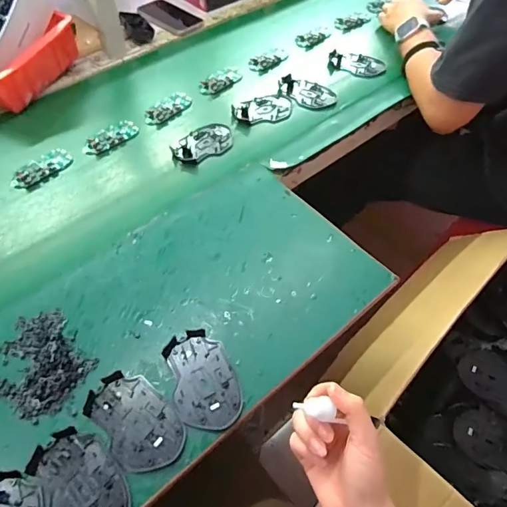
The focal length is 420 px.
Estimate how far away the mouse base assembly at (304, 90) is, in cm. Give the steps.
Opposite edges: (278, 83), (336, 103)
Physical size: about 12.0 cm
Apparent size = sqrt((336 - 278)^2 + (103 - 83)^2) = 61 px
Depth = focal length * physical size / apparent size = 420 * 12.0 / 61 = 82.6 cm
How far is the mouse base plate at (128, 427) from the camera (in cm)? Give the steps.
Opposite edges: (104, 377), (168, 465)
Physical size: about 11.8 cm
Apparent size = sqrt((168 - 104)^2 + (465 - 377)^2) = 109 px
Depth = focal length * physical size / apparent size = 420 * 11.8 / 109 = 45.5 cm
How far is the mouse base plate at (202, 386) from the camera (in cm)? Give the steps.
Opposite edges: (190, 330), (216, 431)
Physical size: about 12.2 cm
Apparent size = sqrt((216 - 190)^2 + (431 - 330)^2) = 104 px
Depth = focal length * physical size / apparent size = 420 * 12.2 / 104 = 49.3 cm
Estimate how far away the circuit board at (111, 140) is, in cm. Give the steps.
Opposite edges: (84, 153), (134, 124)
Physical size: about 10.1 cm
Apparent size = sqrt((134 - 84)^2 + (153 - 124)^2) = 58 px
Depth = focal length * physical size / apparent size = 420 * 10.1 / 58 = 73.1 cm
